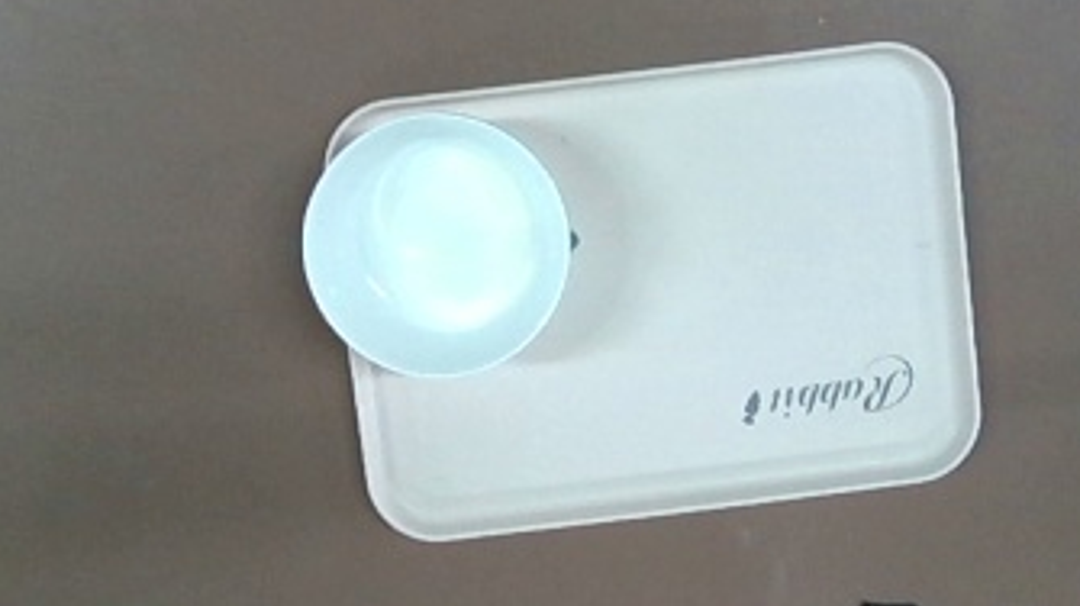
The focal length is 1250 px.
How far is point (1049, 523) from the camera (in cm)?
63.0
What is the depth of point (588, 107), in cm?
60.8
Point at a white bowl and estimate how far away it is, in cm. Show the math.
Pixel: (440, 240)
Endpoints: (304, 244), (569, 244)
Span in the image = 569 − 304 = 265 px
Actual span ≈ 12.0 cm
Depth = focal length × actual span / span in the image = 1250 × 12.0 / 265 = 56.6 cm
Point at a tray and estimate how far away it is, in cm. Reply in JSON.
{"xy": [756, 336], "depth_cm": 61.8}
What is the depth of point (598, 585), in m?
0.628
